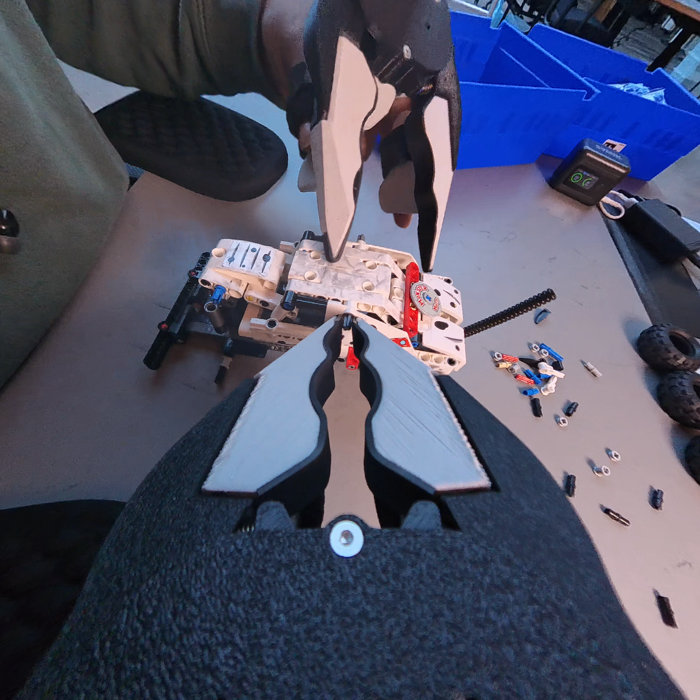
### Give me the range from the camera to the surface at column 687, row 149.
about 48.8 cm

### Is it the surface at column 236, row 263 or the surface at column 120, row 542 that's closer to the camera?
the surface at column 120, row 542

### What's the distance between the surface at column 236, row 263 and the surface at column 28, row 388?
about 15.2 cm

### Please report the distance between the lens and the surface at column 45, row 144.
about 17.8 cm

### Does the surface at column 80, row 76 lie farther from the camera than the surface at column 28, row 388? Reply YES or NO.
YES

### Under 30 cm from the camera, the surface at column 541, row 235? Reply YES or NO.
NO

